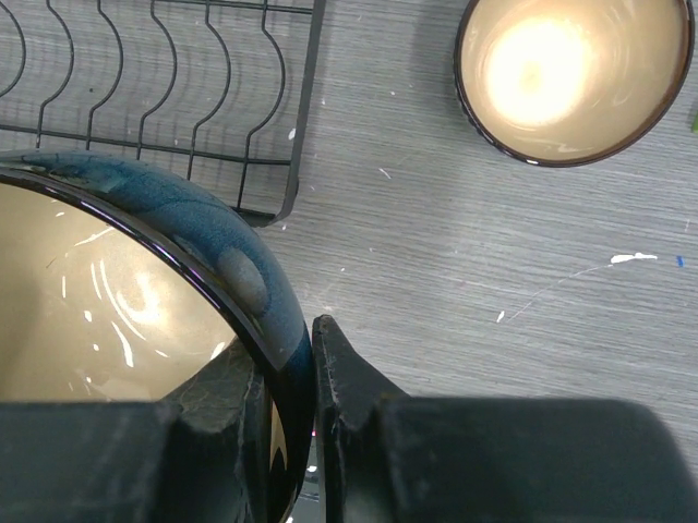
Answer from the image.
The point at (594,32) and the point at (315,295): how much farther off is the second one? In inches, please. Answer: 2.2 inches.
